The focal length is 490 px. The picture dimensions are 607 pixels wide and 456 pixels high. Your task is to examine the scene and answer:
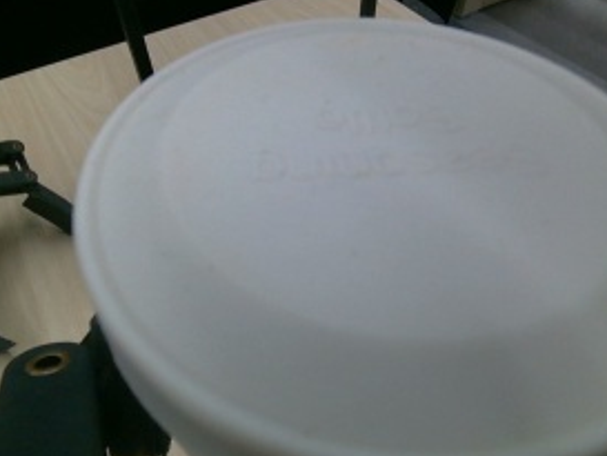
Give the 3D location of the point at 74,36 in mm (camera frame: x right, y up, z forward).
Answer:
(-596, 498, 1246)

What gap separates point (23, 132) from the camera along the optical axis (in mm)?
402

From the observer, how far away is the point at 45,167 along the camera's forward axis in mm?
376

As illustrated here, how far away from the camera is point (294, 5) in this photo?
525mm

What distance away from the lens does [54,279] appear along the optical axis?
0.313 m

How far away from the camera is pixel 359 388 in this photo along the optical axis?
5.7 cm

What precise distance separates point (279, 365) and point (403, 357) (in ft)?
0.050

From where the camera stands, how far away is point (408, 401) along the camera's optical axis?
0.184 feet

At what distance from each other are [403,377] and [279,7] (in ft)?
1.741

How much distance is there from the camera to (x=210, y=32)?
48.8 centimetres

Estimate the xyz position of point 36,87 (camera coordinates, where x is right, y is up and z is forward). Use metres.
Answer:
(-0.247, 0.130, 0.441)

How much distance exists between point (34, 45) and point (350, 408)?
4.613ft

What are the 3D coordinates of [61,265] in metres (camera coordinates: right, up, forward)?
(-0.163, -0.026, 0.320)

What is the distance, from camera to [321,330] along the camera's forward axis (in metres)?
0.061

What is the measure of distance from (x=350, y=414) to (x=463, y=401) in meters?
0.013

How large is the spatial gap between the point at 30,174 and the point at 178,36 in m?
0.236

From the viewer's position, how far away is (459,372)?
0.058m
